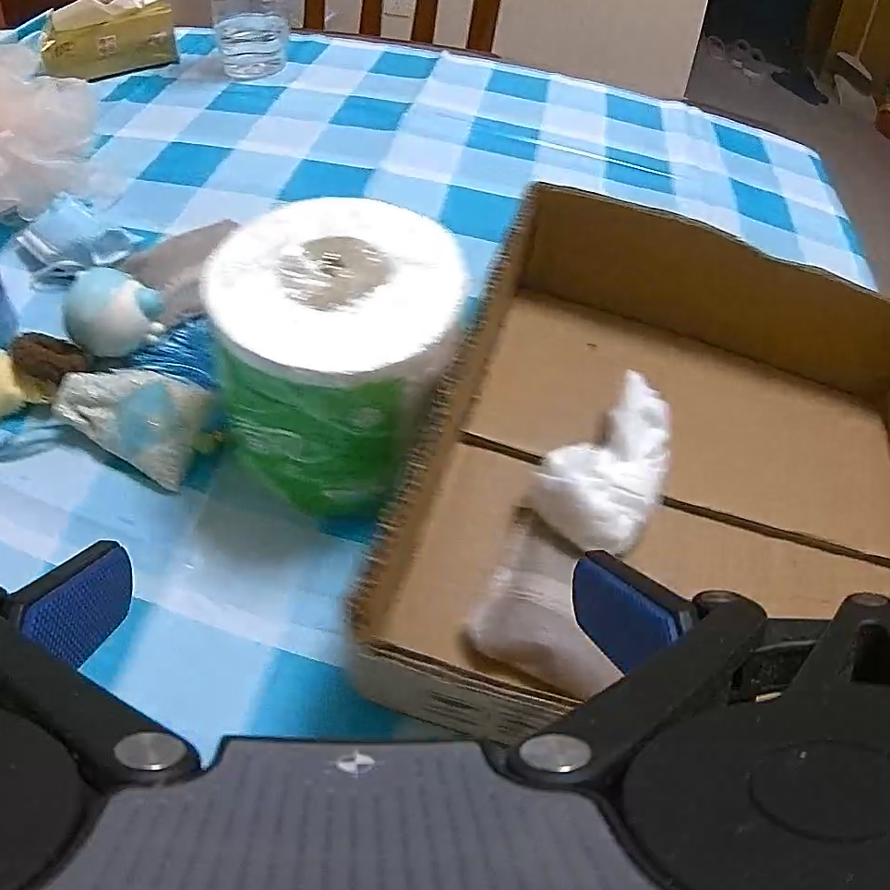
(1) Let me know whether the roll seen at (334, 304) exceeds 5 cm in width. (Y/N)
Solution: Y
(2) The box seen at (817, 483) is how far from the small white toy seen at (114, 312)?
Solution: Straight line: 36.9 cm.
